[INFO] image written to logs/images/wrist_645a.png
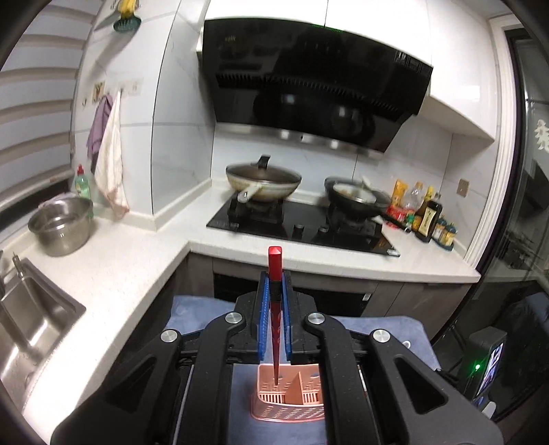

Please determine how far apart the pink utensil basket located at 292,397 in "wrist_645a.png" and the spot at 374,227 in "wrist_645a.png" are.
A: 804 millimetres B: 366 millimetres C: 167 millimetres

A

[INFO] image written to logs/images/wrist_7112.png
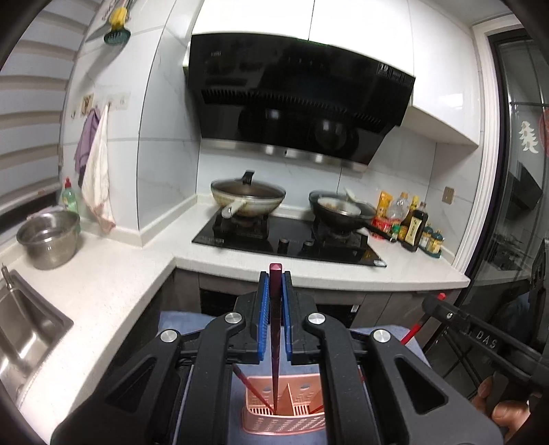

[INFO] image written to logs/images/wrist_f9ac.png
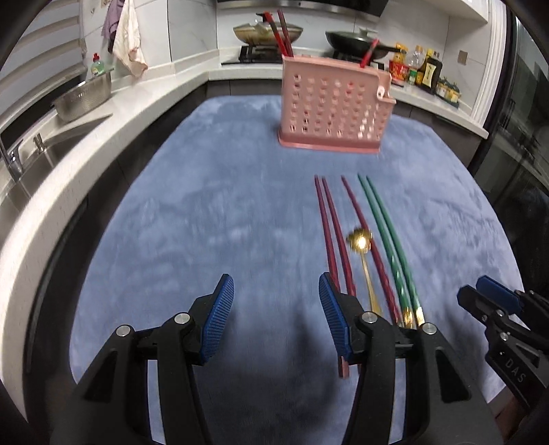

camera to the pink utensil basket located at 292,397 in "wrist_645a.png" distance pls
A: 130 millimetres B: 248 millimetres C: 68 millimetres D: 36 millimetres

B

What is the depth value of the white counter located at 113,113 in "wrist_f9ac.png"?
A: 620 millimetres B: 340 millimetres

B

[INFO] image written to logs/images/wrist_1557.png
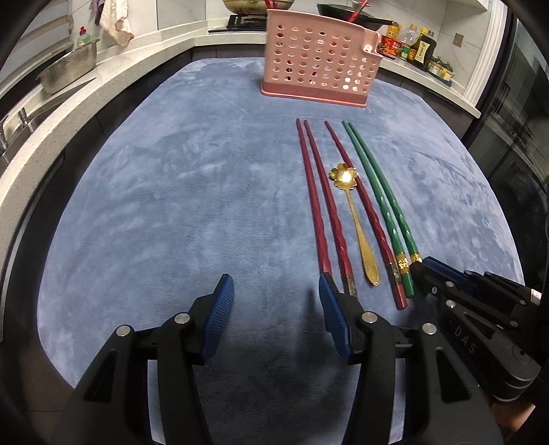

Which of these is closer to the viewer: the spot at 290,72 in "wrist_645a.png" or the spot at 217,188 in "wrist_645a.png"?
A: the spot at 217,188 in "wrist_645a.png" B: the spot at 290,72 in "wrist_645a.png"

B

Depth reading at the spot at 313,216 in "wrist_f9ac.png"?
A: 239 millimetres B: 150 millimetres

A

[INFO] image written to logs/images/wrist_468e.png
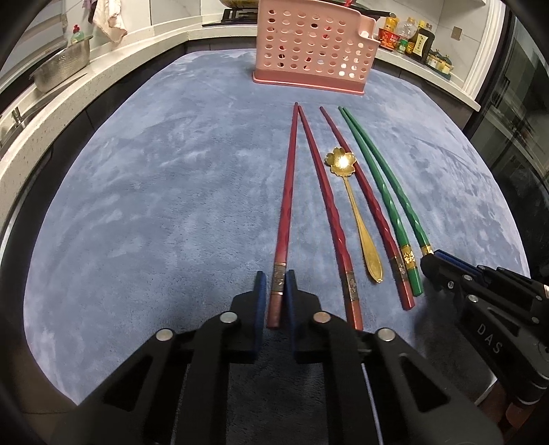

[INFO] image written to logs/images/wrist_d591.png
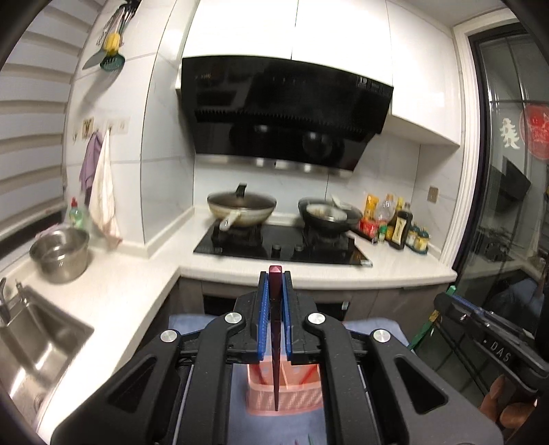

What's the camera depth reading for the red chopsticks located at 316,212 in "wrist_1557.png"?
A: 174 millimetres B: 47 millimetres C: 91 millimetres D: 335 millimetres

A

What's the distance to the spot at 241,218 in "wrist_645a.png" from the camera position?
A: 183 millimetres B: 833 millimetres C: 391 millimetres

B

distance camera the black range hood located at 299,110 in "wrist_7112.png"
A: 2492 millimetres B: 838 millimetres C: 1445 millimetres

B

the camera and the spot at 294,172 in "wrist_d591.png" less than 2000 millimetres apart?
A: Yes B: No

A

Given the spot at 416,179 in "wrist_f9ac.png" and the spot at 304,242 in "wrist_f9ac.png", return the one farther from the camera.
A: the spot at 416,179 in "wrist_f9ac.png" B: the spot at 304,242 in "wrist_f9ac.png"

A

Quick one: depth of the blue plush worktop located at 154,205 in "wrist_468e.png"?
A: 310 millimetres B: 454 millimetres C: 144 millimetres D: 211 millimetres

C

